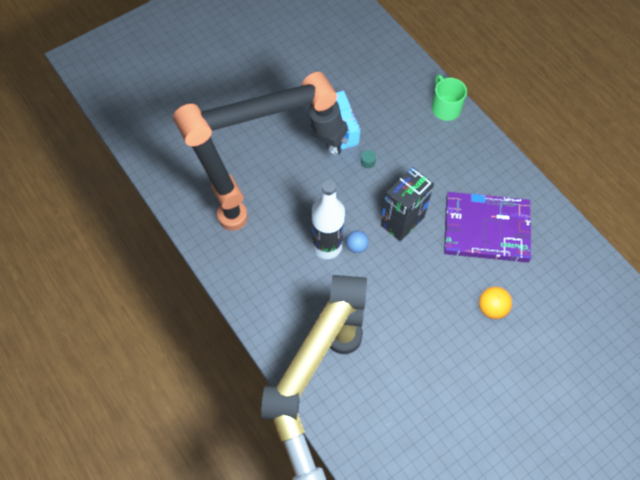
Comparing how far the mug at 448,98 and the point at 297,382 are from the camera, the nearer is the point at 297,382.
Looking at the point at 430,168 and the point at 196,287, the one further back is the point at 196,287.
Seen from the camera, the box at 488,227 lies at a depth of 6 feet.
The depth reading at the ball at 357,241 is 6 feet.
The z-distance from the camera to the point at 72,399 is 8 feet.
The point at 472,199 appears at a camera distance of 6 feet.
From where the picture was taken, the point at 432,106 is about 7 feet away.
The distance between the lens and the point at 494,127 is 7 feet.
